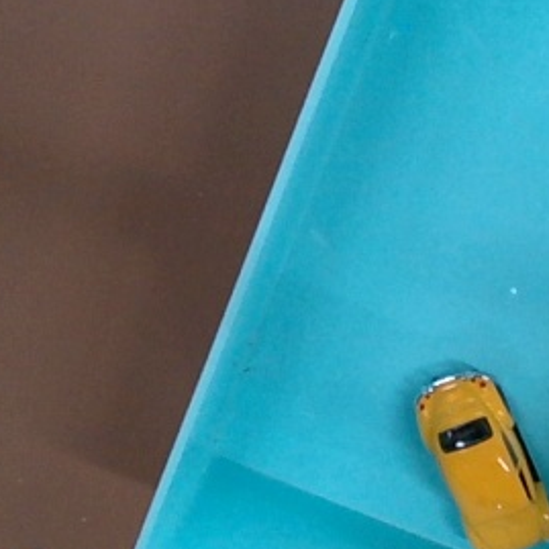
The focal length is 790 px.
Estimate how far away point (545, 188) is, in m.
0.377
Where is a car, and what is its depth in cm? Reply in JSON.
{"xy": [486, 462], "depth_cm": 38.7}
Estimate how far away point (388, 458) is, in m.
0.429
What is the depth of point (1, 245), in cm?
40.8
